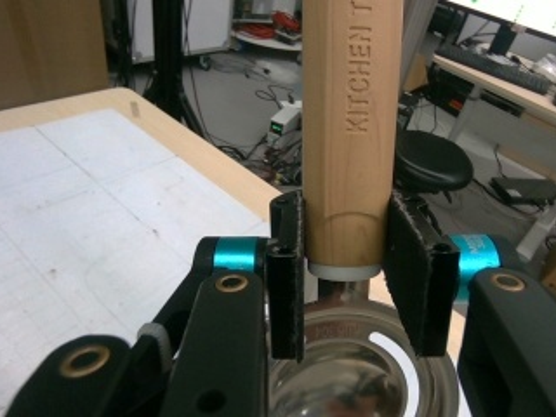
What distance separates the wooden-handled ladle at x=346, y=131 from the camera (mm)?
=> Approximately 80 millimeters.
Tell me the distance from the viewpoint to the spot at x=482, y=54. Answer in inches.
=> Roughly 58.4 inches.
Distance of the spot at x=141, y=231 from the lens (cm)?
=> Somewhere near 49.6 centimeters.
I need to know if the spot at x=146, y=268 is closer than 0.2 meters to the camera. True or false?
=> false
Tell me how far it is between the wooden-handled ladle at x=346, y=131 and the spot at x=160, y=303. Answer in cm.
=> ~38.9 centimeters
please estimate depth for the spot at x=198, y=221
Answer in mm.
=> That's 526 millimeters.
